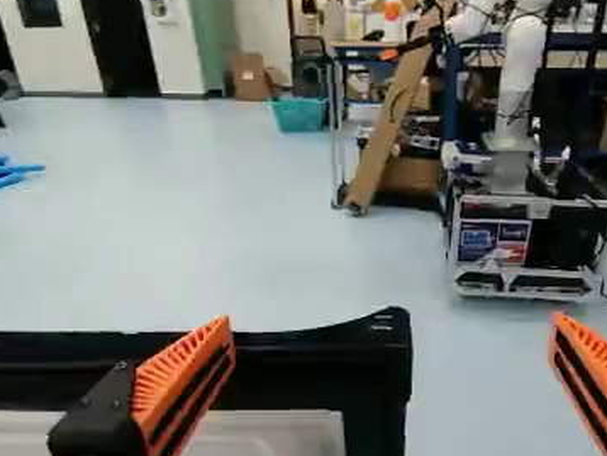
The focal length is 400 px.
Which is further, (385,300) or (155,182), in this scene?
(155,182)

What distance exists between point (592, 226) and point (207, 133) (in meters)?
3.911

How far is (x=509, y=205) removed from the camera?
4.292 ft

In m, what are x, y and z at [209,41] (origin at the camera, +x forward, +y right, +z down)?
(6.456, -1.337, -2.763)

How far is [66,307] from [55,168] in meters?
2.151

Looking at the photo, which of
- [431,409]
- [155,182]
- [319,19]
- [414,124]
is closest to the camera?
[431,409]

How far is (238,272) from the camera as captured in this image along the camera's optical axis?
1870 millimetres

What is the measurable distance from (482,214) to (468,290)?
1.014 feet

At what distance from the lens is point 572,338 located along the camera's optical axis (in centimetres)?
14.0

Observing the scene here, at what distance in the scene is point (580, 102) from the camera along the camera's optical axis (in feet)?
6.250

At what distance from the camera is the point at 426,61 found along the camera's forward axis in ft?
6.541

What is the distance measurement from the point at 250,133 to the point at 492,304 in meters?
3.472

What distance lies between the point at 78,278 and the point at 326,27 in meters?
5.675

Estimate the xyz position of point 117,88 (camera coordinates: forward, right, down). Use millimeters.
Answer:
(6806, -2708, -2085)

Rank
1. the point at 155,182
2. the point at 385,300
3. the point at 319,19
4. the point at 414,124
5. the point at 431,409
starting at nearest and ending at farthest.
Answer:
the point at 431,409 < the point at 385,300 < the point at 414,124 < the point at 155,182 < the point at 319,19

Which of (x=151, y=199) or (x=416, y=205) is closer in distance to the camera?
(x=416, y=205)

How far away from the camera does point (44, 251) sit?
218.2 centimetres

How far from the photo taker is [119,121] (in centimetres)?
526.0

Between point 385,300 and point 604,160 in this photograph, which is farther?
point 604,160

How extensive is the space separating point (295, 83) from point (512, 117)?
3.813 meters

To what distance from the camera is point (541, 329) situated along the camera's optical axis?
4.264 ft

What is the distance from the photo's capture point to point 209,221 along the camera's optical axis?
241.0 centimetres

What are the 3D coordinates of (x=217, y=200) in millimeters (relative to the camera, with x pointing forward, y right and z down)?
(2699, -511, -167)
